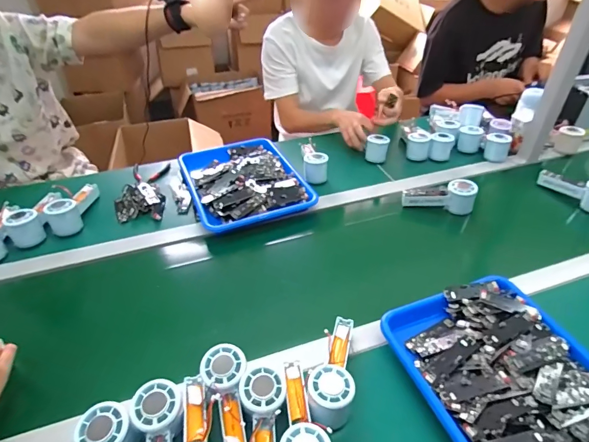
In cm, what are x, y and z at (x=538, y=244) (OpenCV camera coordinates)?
(63.5, 6.2, 97.5)

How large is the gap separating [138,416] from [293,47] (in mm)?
1066

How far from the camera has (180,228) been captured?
0.79 metres

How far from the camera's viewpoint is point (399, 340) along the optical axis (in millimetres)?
559

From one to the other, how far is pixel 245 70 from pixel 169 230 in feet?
7.19

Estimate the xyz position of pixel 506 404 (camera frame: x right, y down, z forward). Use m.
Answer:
(0.268, 0.232, 0.474)

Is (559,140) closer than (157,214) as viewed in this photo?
No

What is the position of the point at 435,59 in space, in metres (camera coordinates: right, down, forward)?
(0.501, -0.576, 1.331)

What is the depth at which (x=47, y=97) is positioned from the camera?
3.294 ft

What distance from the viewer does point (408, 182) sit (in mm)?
870

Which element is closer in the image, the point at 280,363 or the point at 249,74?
the point at 280,363

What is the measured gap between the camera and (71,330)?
1.22 meters

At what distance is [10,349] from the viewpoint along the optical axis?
50.6cm

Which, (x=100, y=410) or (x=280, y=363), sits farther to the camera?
(x=280, y=363)

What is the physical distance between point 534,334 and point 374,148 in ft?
1.89

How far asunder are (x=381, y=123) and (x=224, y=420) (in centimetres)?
83.2

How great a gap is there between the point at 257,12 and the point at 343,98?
153.2cm

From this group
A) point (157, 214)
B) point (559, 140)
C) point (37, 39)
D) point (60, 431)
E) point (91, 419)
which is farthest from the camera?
point (559, 140)

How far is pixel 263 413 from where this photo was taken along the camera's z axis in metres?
0.44

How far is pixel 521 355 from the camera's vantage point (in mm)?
518

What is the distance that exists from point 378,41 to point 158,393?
1.20 metres

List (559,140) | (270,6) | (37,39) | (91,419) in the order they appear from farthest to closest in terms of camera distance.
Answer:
(270,6) → (559,140) → (37,39) → (91,419)

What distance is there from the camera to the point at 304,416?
45.3 centimetres
